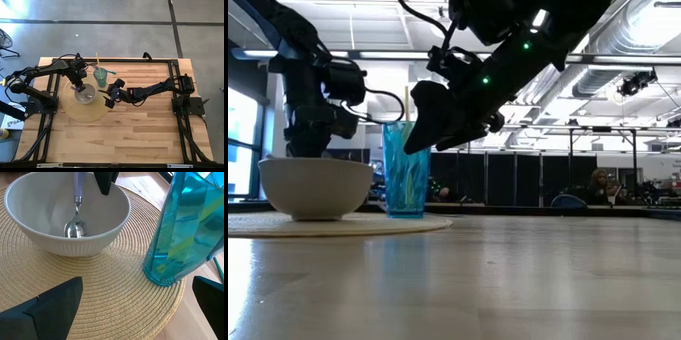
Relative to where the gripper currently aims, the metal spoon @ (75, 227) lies 9.3 cm left and 1.3 cm up.
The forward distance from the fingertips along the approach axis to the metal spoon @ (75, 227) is 15.4 cm.
